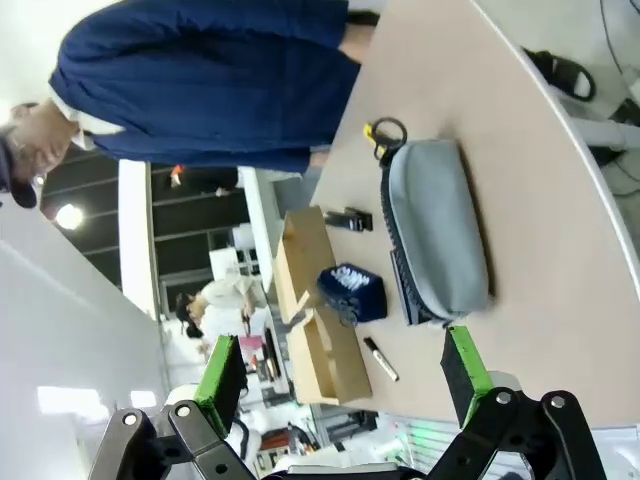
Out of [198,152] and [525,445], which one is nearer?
[525,445]

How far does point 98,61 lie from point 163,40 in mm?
142

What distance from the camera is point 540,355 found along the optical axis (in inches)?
12.47

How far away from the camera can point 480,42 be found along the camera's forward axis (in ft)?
1.046

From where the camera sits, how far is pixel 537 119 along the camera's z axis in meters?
0.279

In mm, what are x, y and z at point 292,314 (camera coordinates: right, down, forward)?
(-84, 209, 1115)

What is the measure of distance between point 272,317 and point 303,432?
986mm

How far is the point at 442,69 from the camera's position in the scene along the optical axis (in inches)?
15.40

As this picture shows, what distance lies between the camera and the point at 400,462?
37.28 inches

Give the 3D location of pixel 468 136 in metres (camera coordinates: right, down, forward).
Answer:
(0.169, -0.126, 0.378)

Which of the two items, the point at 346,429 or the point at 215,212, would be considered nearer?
the point at 346,429

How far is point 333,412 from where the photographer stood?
2471 millimetres

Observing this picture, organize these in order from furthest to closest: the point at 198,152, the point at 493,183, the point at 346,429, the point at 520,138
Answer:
the point at 346,429 > the point at 198,152 > the point at 493,183 > the point at 520,138

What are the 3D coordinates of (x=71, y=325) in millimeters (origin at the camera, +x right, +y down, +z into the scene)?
(-2171, 687, 2621)

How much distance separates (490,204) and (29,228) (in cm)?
294.2

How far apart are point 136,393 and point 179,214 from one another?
3298 millimetres

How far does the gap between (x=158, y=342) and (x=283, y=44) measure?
6.211 meters

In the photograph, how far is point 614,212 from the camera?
0.224 metres

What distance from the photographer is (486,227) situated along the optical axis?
38.1 centimetres

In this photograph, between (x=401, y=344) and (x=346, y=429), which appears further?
(x=346, y=429)

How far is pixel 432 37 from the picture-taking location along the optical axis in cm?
39.2

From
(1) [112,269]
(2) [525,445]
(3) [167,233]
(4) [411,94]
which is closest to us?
(2) [525,445]

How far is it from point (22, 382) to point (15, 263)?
802 millimetres
